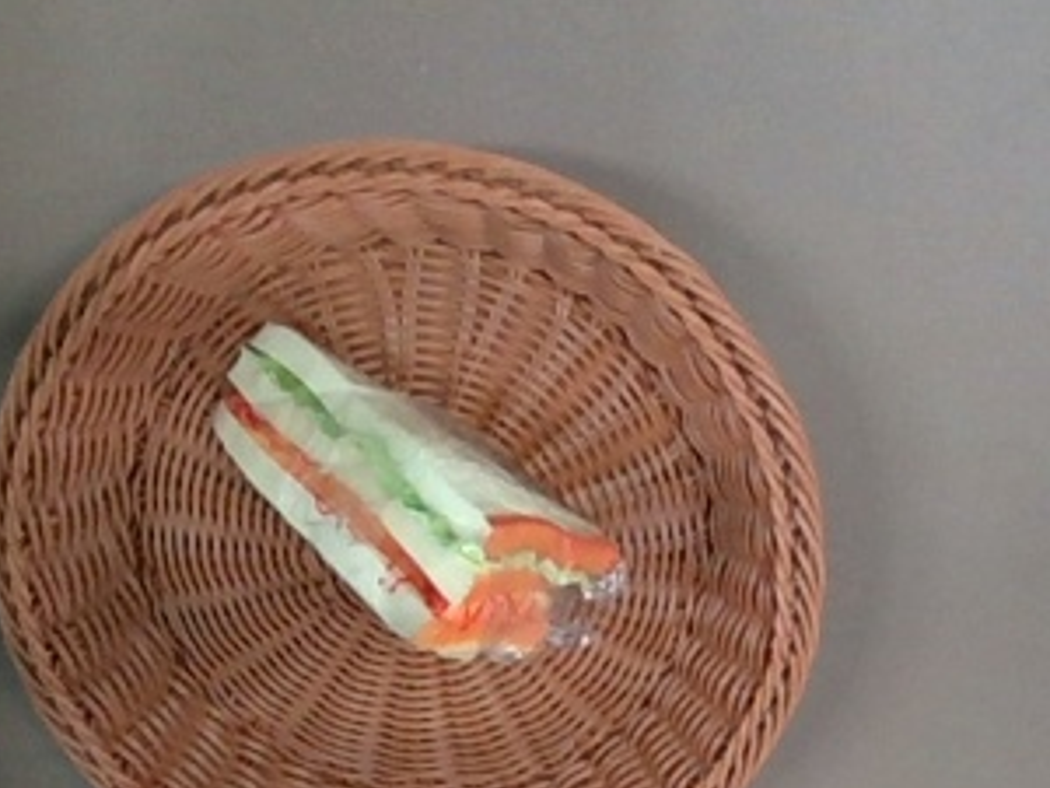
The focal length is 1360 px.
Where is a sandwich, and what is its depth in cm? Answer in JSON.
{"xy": [477, 565], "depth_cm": 39.6}
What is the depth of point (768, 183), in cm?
47.2
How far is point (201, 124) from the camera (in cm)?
47.3
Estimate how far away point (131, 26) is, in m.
0.462
